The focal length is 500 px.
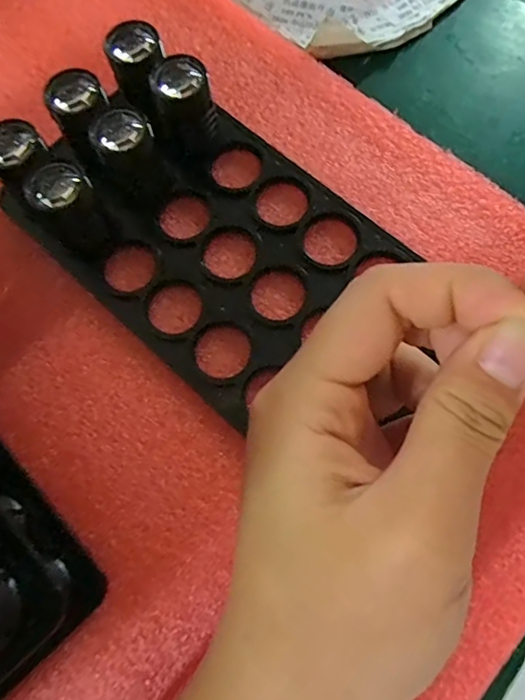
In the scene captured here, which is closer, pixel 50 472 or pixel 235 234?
pixel 50 472

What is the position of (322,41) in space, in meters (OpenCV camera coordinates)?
(0.029, -0.148, 0.240)

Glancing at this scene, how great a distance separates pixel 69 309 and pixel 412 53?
0.21 m

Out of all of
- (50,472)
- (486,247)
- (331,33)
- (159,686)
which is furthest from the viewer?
(331,33)

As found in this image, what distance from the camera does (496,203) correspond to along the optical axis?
213mm

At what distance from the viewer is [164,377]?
198 mm

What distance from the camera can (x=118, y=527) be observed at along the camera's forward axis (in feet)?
0.59

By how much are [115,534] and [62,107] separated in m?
0.16

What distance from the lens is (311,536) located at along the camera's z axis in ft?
0.36

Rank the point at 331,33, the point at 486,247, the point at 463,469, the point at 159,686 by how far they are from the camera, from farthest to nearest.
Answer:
1. the point at 331,33
2. the point at 486,247
3. the point at 159,686
4. the point at 463,469

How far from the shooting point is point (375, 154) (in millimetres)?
223

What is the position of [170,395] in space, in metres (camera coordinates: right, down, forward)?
(-0.036, 0.018, 0.196)

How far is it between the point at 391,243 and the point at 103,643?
18.3cm

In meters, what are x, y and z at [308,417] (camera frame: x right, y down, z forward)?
(0.011, 0.016, 0.117)

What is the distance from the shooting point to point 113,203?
214mm

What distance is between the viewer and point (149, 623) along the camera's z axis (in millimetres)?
173

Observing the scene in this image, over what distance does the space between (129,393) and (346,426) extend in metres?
0.10

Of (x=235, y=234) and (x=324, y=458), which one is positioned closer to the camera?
(x=324, y=458)

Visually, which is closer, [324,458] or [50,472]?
[324,458]

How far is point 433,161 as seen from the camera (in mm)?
221

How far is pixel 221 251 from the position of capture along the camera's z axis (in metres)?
0.21

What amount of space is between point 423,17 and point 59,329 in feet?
0.77
